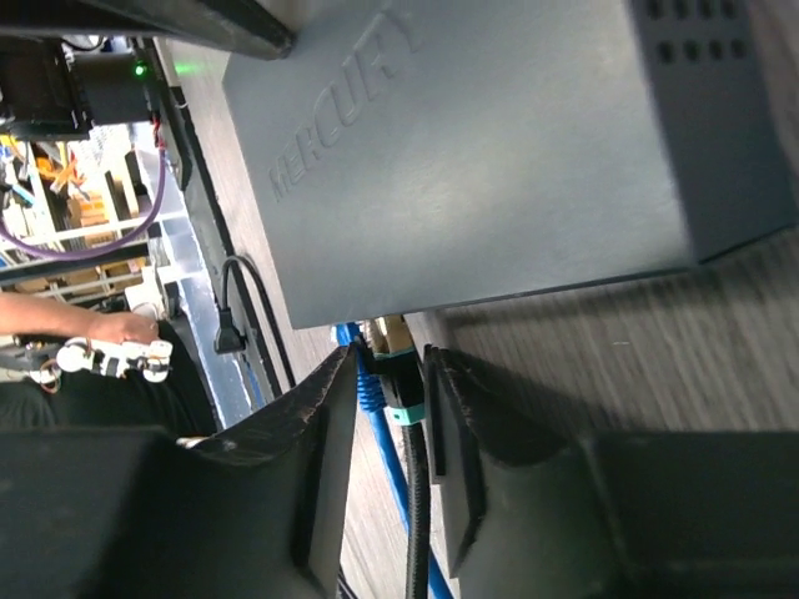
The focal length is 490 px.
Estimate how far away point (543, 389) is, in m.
0.116
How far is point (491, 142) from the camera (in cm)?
7.3
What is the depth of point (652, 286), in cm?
8.4
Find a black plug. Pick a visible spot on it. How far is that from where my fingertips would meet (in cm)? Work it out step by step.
Where the fingertips would meet: pixel (392, 358), depth ≈ 14.9 cm
Black plug: pixel (229, 342), depth ≈ 42.9 cm
Ahead = object depth − fingertip depth = 42.9 − 14.9 = 28.0 cm
Right of the fingertips ≈ -14.9 cm
Down from the fingertips ≈ 2.0 cm
Straight-line distance = √(ahead² + right² + down²) = √(28.0² + (-14.9)² + 2.0²) = 31.8 cm
